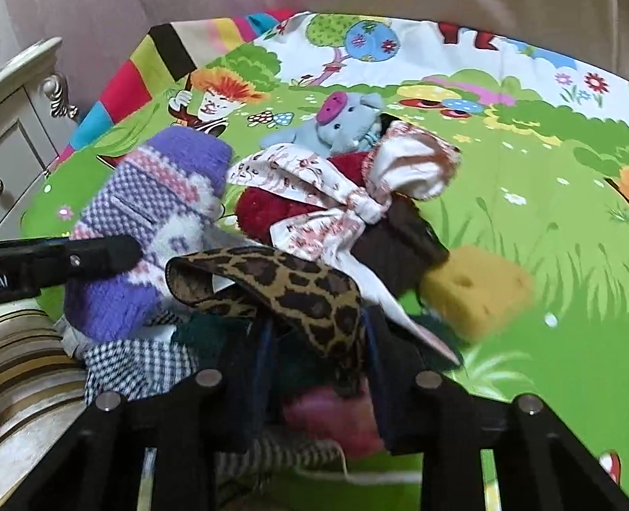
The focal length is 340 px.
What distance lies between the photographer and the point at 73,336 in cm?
21.0

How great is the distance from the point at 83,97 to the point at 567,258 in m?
0.836

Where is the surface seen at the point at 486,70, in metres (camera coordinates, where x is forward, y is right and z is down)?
(0.432, 0.271, -0.285)

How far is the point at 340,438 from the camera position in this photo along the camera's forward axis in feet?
0.525

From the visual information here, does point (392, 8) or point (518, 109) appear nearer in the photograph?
point (518, 109)

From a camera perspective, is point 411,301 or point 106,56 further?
point 106,56

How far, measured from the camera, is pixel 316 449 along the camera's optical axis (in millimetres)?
146

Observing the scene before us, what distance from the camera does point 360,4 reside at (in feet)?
1.553

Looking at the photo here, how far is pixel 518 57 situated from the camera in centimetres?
40.4

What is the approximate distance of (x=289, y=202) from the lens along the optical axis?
0.245 metres

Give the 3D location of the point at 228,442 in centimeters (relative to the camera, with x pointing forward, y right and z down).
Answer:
(6.7, -1.9, 4.2)

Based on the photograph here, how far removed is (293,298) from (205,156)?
0.104m

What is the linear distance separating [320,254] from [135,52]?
15.68 inches

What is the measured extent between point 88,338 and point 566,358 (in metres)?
0.282

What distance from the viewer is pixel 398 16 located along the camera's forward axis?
0.467 m

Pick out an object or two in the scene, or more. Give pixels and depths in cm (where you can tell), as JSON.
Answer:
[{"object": "striped cushion", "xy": [25, 407]}, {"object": "white cabinet", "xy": [3, 139]}, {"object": "yellow sponge", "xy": [472, 284], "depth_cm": 18.6}, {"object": "leopard-print fabric band", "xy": [293, 284]}]

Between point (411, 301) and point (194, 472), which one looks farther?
point (411, 301)

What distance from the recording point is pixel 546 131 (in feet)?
1.119
